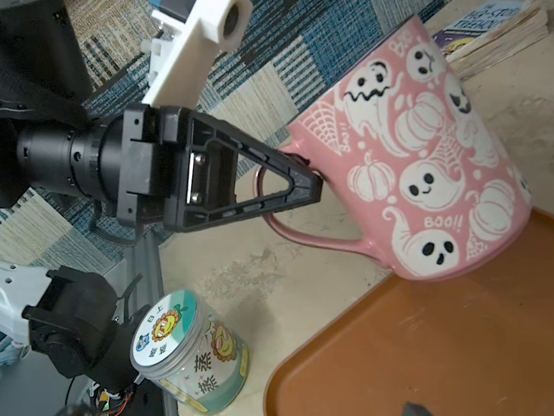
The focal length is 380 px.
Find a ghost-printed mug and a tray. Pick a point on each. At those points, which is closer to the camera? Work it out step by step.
Ghost-printed mug: at (426, 160), depth ≈ 18.2 cm
Tray: at (525, 376), depth ≈ 23.7 cm
Depths: 18.2 < 23.7
Closer to the camera: ghost-printed mug
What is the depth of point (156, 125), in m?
0.21
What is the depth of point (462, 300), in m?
0.29
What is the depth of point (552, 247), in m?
0.28
